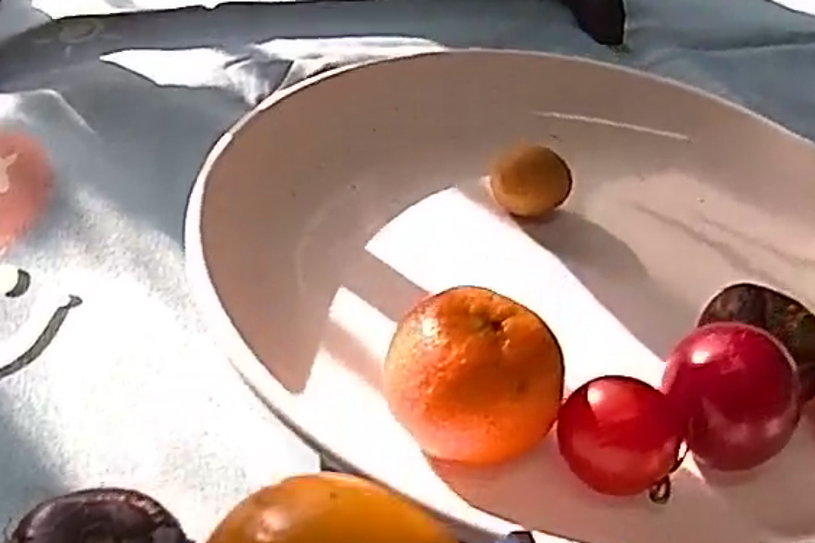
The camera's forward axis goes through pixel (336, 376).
> quick one: x, y, z of the mandarin from the camera in inches? axes x right, y down, z forward.
(1.2, 0.4, 8.1)
